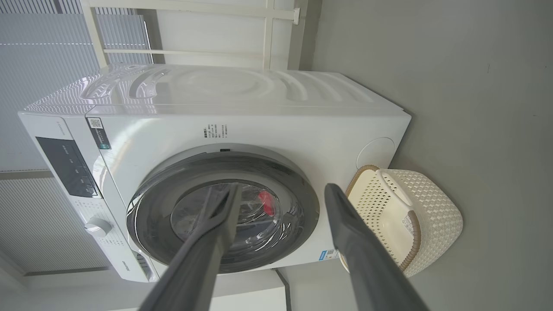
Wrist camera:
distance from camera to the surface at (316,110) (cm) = 45
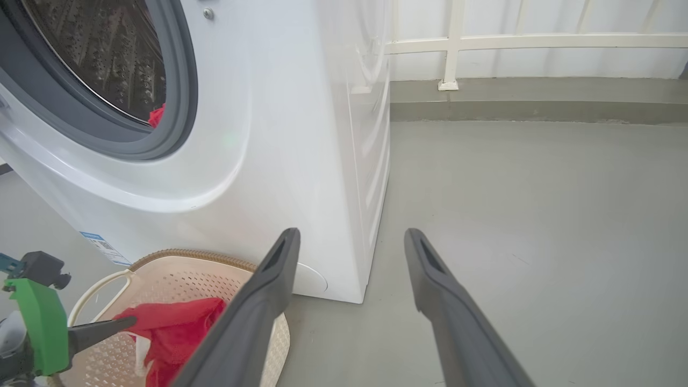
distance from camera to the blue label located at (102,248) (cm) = 52
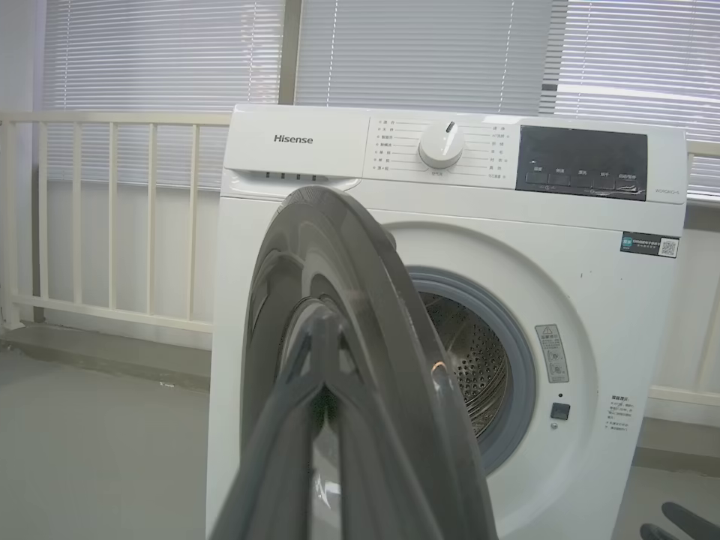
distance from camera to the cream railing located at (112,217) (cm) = 115
